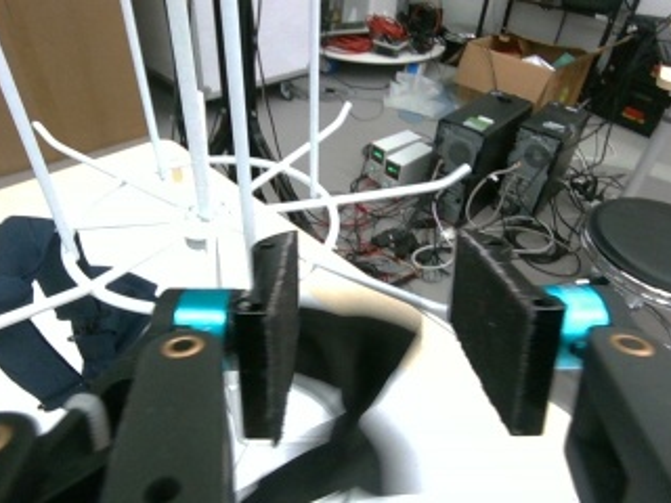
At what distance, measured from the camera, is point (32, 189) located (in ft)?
1.824

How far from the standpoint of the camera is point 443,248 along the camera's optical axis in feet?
4.957

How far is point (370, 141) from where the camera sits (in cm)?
216.7

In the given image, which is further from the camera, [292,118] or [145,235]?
[292,118]

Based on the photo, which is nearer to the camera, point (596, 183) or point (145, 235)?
point (145, 235)

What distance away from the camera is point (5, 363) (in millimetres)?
166

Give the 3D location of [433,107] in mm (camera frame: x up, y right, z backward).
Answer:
(775, 525, -2460)

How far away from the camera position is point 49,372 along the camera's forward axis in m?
0.179

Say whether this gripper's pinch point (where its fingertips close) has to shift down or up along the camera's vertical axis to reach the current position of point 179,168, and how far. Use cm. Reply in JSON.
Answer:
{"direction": "up", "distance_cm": 11.6}

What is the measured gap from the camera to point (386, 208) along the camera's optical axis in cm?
168.8

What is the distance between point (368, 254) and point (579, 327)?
1396mm

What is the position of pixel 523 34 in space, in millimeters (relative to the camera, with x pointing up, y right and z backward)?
(1283, 1107, -2689)

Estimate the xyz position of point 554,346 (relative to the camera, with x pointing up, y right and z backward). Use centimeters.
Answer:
(-1.5, 3.5, -7.4)

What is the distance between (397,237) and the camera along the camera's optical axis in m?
1.509

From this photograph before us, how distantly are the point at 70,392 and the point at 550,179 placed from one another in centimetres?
165.1

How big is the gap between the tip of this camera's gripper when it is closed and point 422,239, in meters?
1.455

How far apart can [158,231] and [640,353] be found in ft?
1.589

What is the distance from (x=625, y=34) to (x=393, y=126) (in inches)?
47.98

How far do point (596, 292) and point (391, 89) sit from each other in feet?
8.732

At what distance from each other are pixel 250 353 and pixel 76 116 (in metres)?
2.059

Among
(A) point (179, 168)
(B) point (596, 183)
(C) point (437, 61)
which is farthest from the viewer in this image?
(C) point (437, 61)

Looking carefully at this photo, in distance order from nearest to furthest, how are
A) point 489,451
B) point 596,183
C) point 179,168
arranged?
point 489,451 → point 179,168 → point 596,183

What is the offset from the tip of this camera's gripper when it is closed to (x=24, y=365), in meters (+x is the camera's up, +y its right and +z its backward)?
(-0.037, -0.126, -0.058)

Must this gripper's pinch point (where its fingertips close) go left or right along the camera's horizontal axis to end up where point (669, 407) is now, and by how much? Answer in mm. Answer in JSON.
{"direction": "right", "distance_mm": 32}

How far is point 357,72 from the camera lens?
9.319ft

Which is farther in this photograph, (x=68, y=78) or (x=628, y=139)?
(x=628, y=139)

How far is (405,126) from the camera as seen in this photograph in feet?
7.544
